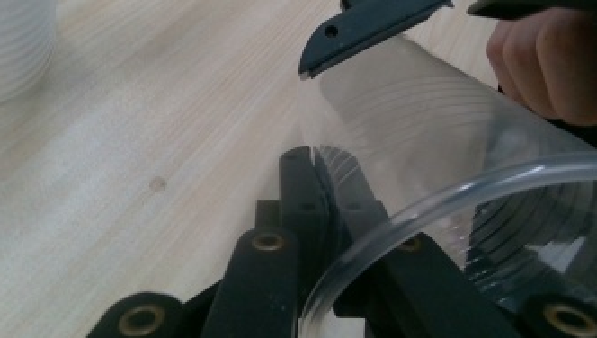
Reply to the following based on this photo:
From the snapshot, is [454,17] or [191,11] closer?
[191,11]

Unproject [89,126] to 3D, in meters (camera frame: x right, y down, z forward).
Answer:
(-0.079, -0.016, 0.141)

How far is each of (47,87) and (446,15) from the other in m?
0.314

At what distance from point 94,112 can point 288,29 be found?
0.122m

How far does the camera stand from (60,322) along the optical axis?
0.114 m

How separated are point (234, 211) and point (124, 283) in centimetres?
4.9

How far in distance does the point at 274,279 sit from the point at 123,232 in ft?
0.301

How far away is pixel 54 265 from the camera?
4.67 inches

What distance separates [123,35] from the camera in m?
0.163

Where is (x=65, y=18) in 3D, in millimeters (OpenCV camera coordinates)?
(-96, -62, 152)

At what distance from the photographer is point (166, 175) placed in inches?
5.89

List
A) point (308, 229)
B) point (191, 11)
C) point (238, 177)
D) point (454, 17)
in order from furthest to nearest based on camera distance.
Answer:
point (454, 17)
point (191, 11)
point (238, 177)
point (308, 229)

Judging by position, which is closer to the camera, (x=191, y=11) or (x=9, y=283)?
(x=9, y=283)

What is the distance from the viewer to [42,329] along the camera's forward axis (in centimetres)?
11.1

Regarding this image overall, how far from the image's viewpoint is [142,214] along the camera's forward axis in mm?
139

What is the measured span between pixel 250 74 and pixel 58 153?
96mm

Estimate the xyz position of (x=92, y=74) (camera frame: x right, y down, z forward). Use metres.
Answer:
(-0.082, -0.038, 0.149)

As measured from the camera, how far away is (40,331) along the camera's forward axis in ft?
0.363

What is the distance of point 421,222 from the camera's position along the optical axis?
7.1cm

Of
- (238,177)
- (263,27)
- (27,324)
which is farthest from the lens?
(263,27)

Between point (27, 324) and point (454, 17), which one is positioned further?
point (454, 17)

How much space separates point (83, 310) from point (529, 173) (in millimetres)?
125

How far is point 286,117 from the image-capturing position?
7.67 inches
